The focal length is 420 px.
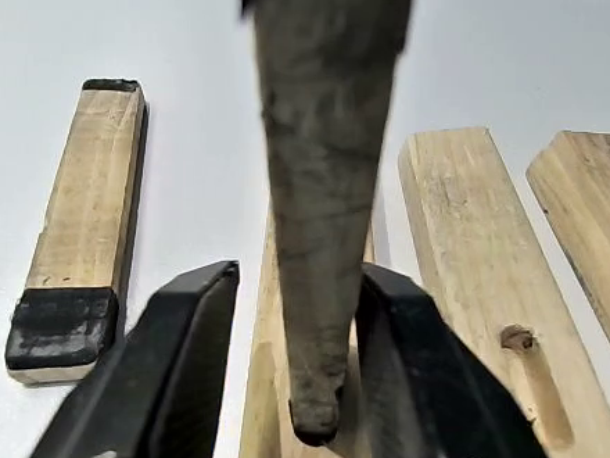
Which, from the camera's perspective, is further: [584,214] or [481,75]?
[481,75]

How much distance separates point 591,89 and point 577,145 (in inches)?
4.31

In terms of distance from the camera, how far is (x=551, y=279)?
12.9 centimetres

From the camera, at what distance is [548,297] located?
0.409 feet

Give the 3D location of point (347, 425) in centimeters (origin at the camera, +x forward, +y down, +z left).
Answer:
(9.9, 4.8, -1.0)

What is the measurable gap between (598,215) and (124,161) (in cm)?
17.2

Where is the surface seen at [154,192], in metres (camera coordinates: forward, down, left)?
(0.166, -0.014, 0.059)

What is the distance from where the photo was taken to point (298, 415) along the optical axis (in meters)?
0.091

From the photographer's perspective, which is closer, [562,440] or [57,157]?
[562,440]

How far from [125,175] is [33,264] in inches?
1.70

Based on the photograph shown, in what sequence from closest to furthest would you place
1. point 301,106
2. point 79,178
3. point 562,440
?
point 301,106 → point 562,440 → point 79,178

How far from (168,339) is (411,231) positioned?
0.391 ft

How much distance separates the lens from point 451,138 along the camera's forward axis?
172 mm

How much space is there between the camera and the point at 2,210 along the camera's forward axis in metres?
0.153

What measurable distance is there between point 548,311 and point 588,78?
0.204 m

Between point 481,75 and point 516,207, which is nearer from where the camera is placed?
point 516,207

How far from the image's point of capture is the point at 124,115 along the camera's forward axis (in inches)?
6.77

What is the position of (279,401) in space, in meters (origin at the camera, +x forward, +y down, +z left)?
(0.103, 0.043, 0.006)

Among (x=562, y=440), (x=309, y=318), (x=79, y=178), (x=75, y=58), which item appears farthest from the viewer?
(x=75, y=58)

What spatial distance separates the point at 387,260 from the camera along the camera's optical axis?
0.156 meters

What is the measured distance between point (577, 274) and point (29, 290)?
0.186 metres

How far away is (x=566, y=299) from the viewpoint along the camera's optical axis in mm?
152

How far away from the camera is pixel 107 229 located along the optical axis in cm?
13.7
